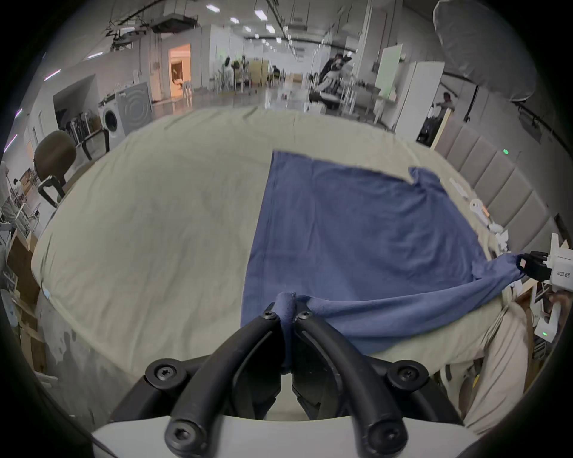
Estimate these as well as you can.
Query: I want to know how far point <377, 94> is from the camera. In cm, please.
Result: Around 248.6cm.
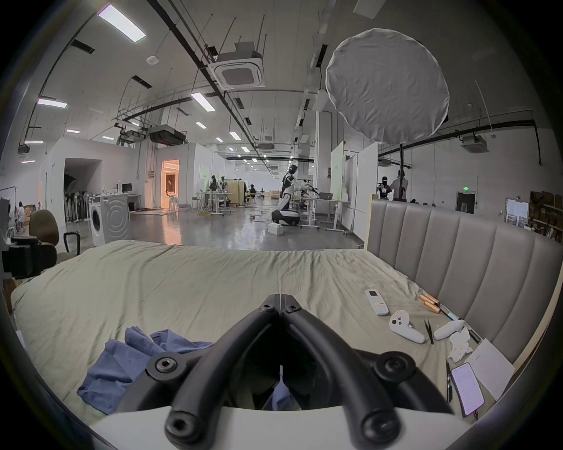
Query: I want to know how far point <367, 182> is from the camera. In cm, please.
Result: Around 260.7cm.
